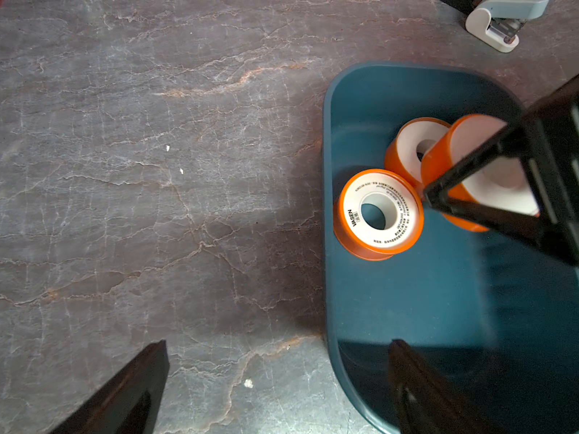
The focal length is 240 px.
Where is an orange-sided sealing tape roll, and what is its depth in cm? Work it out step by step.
Pixel: (378, 187)
Endpoints: (378, 169), (378, 260)
Span in the image = 260 - 169 = 91 px
Physical span: about 7.3 cm
Depth = focal length * physical span / span in the image = 240 * 7.3 / 91 = 19.3 cm
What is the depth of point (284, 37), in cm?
29.8
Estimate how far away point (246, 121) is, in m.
0.26
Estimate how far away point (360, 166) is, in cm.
24.2
